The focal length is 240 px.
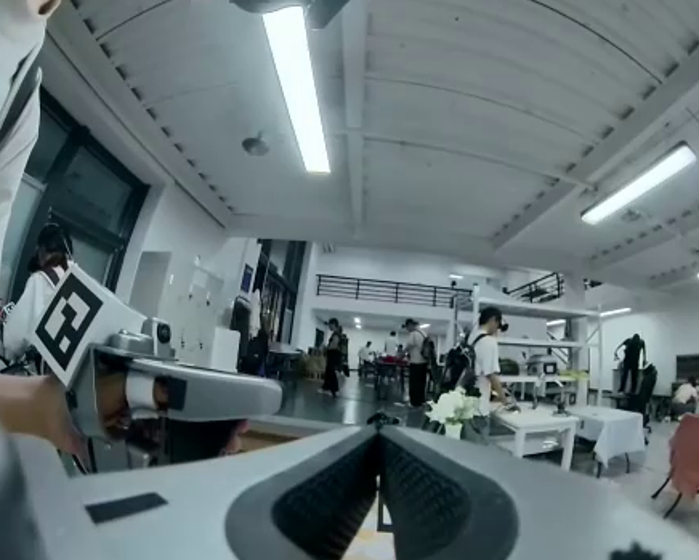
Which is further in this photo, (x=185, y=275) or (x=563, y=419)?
(x=185, y=275)

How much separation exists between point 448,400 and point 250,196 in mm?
3163

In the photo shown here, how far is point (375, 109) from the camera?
167.4 centimetres

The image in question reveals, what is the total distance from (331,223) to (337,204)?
1.261 ft

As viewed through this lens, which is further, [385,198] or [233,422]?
[385,198]

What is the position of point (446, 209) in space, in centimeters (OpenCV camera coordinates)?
(114.5, -87.3, 272.5)

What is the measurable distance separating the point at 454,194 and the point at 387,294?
2.45 metres

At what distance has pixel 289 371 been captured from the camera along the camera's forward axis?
4480mm

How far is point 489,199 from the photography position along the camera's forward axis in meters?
2.38

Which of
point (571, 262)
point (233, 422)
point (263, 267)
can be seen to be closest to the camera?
point (233, 422)

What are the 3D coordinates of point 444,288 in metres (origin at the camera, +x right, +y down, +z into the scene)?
(1.889, 0.139, 4.543)

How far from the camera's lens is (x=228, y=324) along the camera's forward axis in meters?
3.07

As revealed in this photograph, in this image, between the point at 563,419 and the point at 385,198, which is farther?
the point at 385,198

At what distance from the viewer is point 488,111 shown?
1438mm

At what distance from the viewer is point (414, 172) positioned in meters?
2.27

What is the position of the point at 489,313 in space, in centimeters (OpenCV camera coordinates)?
(127.6, 29.1, 195.3)

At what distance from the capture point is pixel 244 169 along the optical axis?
2497 mm

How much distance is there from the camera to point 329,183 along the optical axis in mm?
2621

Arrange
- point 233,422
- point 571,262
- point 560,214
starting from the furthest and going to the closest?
point 571,262 > point 560,214 > point 233,422

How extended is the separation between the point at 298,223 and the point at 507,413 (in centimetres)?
329.3

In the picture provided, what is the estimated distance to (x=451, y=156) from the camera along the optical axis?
1.96 metres

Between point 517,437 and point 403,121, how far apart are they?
2544 mm

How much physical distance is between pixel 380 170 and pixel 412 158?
35.8 cm
